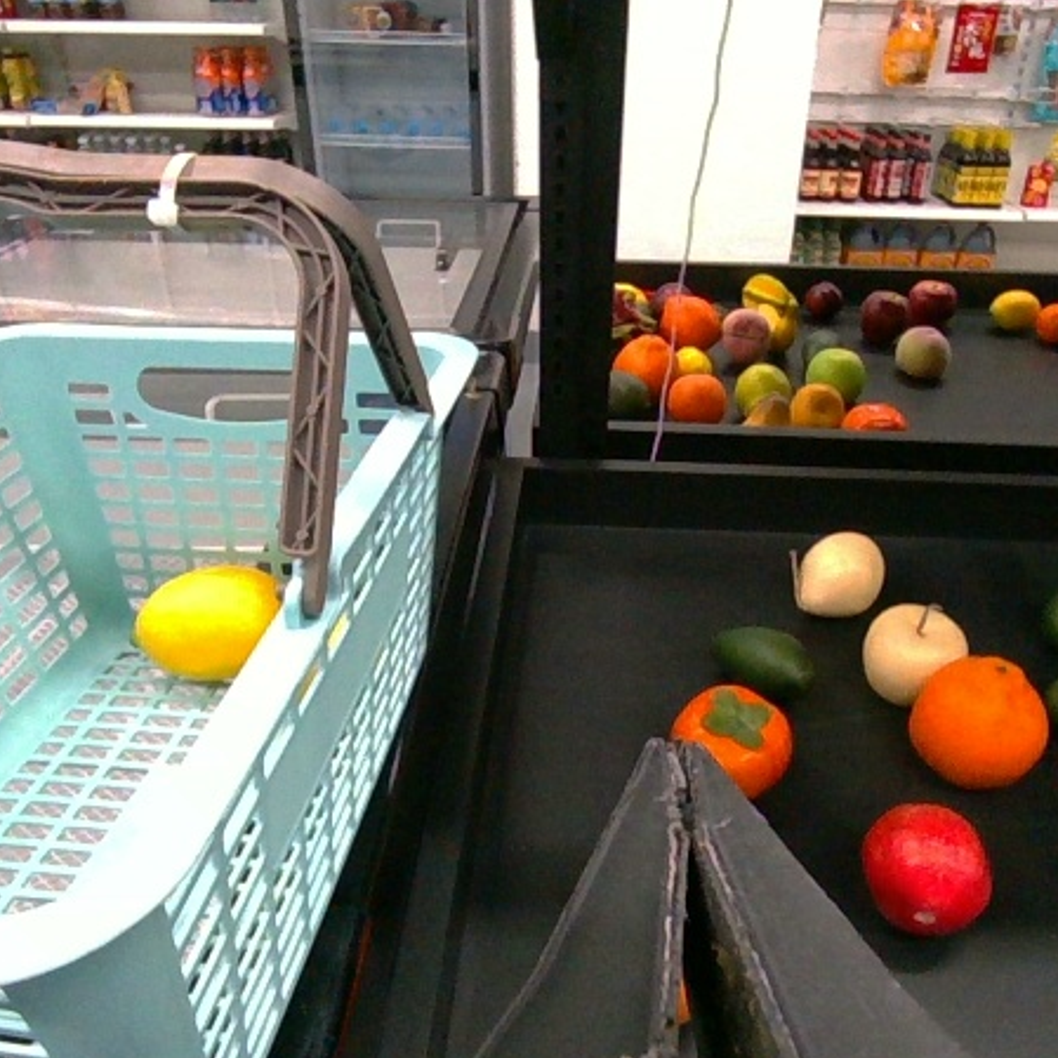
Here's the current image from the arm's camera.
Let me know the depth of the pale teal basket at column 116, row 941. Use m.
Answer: roughly 0.181 m
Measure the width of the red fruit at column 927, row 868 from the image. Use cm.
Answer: roughly 7.4 cm
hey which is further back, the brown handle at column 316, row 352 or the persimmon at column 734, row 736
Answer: the persimmon
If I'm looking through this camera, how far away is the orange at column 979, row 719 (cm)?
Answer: roughly 67.2 cm
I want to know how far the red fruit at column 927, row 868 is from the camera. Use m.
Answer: roughly 0.563 m
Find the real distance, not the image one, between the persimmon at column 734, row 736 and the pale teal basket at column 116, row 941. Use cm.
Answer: roughly 51.5 cm
